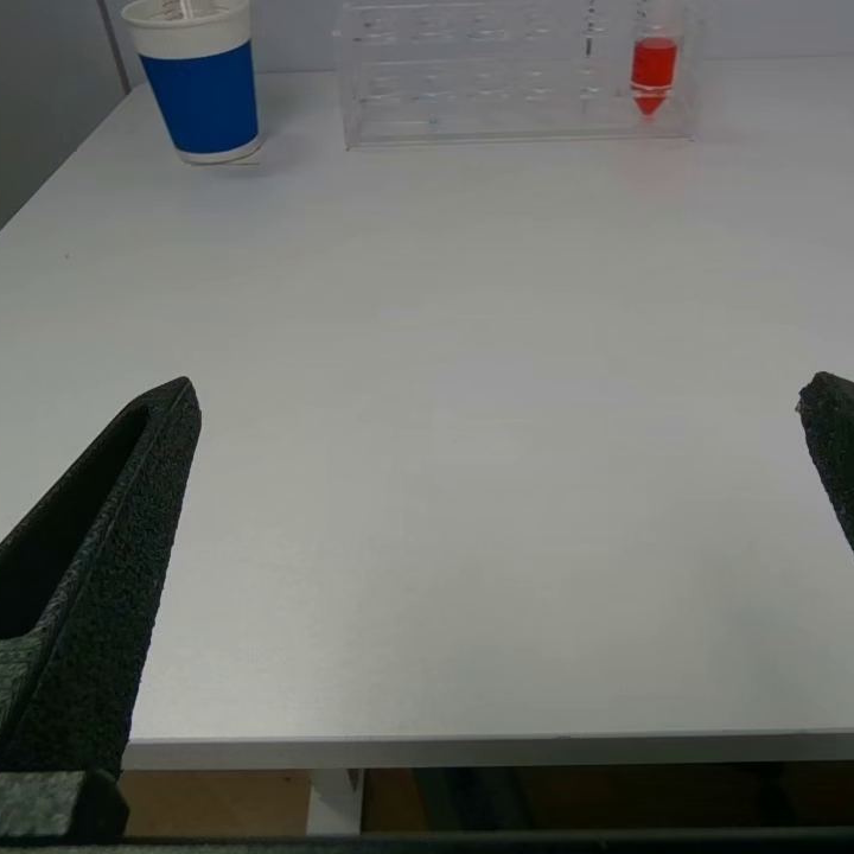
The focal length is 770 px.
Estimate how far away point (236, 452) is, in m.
0.304
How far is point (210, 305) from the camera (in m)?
0.385
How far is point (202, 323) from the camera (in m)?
0.373
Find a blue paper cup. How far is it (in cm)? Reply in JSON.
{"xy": [201, 82], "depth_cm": 48.0}
